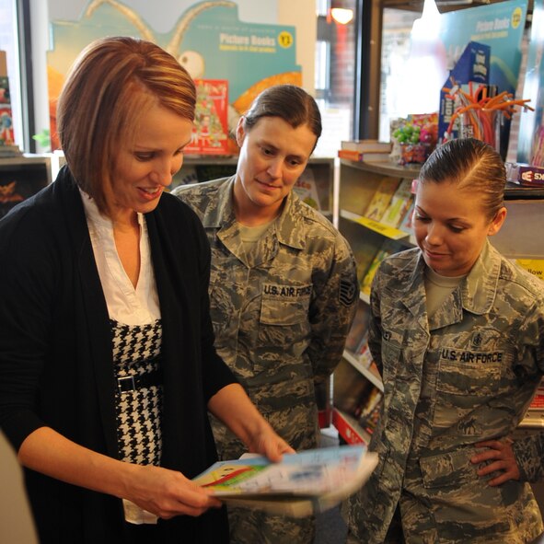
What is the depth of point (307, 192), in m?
3.850
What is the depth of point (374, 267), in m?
3.428
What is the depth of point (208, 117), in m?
3.451
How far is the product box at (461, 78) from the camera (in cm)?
253.1
